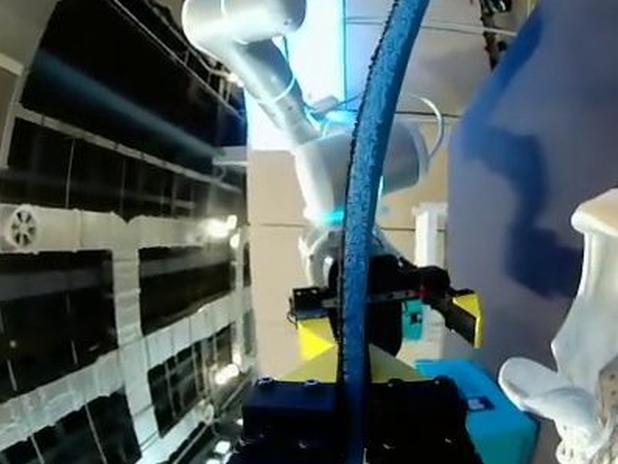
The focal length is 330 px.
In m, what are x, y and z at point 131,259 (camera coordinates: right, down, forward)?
(-2.756, 0.430, 4.553)

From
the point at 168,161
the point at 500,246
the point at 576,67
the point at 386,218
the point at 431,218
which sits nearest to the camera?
the point at 576,67

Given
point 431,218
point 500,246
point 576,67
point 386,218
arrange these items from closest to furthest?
point 576,67 → point 500,246 → point 431,218 → point 386,218

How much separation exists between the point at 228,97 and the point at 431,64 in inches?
199.24

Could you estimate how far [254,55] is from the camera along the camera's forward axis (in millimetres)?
497

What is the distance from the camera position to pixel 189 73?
5059 millimetres

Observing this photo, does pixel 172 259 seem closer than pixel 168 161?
No

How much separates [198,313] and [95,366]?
2568 millimetres

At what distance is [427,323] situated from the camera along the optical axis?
1.608 meters

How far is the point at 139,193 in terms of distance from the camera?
4.641 meters

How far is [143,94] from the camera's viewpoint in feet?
13.962

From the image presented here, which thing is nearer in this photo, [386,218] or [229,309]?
[386,218]

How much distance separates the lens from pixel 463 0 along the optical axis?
193.1 cm

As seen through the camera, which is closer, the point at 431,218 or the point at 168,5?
the point at 431,218

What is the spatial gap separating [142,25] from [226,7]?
16.032 ft

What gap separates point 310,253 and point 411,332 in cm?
145.4

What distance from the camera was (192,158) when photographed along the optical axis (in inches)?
220.43

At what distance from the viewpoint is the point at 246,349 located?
686.5 cm

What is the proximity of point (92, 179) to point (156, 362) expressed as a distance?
310.3 centimetres

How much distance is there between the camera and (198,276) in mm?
6177

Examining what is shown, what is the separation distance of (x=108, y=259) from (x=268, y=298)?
3080mm

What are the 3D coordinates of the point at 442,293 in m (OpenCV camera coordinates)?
(0.104, 0.049, 0.239)

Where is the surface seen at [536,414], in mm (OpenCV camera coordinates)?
(316, 273, 337)
